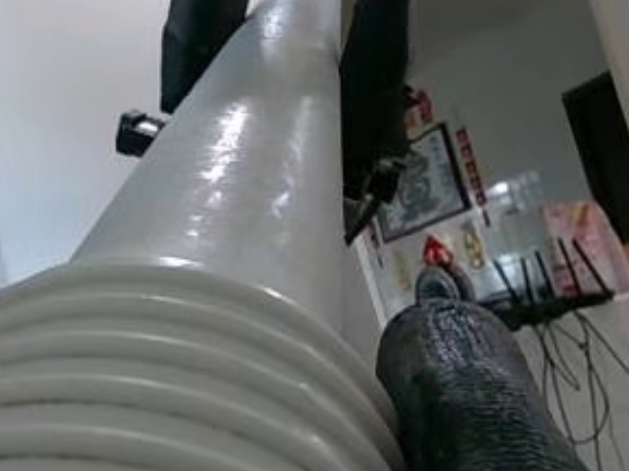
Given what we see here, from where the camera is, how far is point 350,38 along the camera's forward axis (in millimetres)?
251

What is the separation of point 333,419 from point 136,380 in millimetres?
15

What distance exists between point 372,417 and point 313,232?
0.119 feet

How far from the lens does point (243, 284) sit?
0.071 meters

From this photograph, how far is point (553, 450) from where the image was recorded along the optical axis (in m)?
0.069

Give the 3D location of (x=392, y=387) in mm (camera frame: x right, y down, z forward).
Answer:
(7, 14, 80)

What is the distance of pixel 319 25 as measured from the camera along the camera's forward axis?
0.242 meters

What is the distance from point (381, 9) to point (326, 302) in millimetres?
171

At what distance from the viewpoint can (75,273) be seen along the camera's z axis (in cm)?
7.1

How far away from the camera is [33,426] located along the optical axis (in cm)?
6.7

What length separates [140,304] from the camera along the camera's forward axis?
2.65 inches

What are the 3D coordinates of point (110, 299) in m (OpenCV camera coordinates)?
(-0.016, 0.005, 0.068)

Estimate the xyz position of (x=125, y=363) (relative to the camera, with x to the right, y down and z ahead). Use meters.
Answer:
(-0.015, 0.010, 0.067)

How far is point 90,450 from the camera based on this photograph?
6.5 centimetres

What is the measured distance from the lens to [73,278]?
0.071 m
